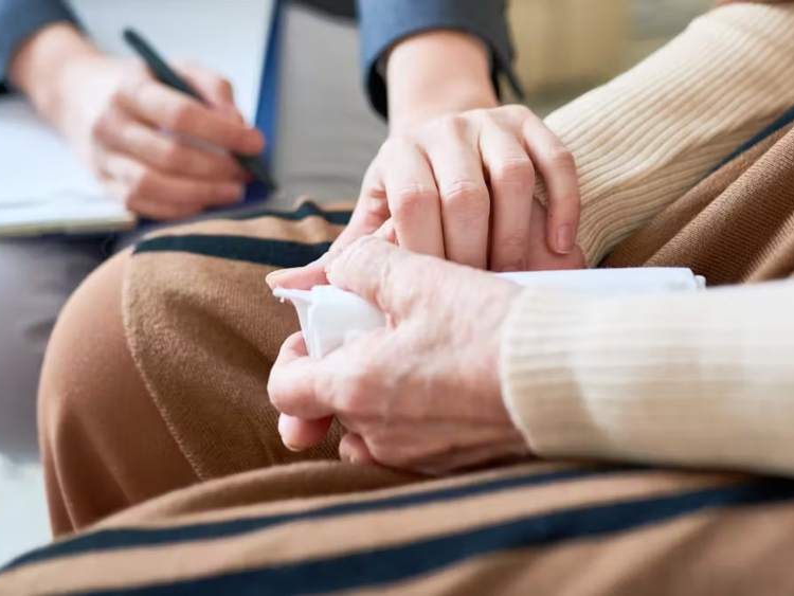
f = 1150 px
### Estimate the distance from the camera to the black pen at pixel (186,90).
Options: 115.1 in | 45.6 in | 72.5 in | 28.7 in
28.7 in

